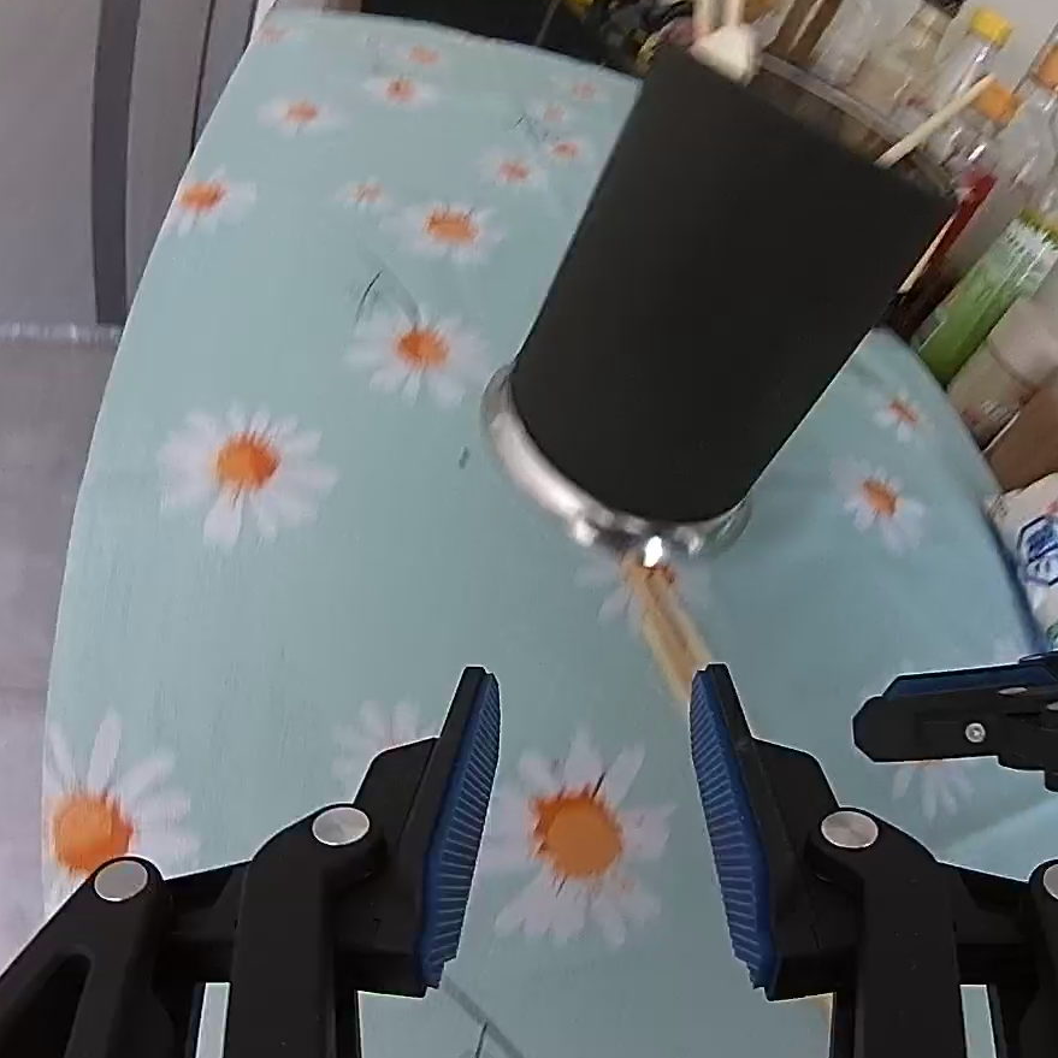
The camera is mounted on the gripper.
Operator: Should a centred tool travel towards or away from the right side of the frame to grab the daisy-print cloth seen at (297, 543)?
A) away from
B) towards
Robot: A
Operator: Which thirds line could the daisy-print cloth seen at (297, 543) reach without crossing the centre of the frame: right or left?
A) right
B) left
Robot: B
